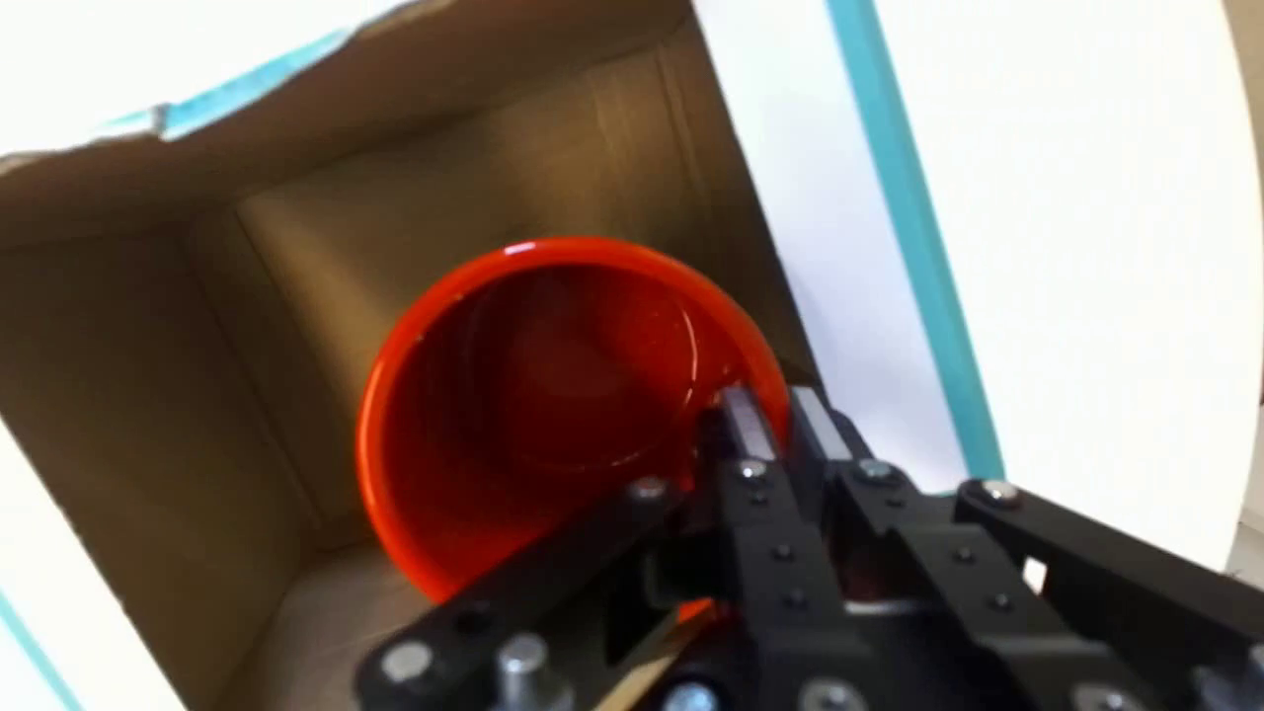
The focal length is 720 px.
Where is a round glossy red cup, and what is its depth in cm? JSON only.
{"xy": [559, 356], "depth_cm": 23.1}
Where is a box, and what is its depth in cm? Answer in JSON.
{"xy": [221, 255], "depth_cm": 31.2}
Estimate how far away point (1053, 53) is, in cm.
32.1
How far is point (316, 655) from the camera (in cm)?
22.9
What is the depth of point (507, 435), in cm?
23.3
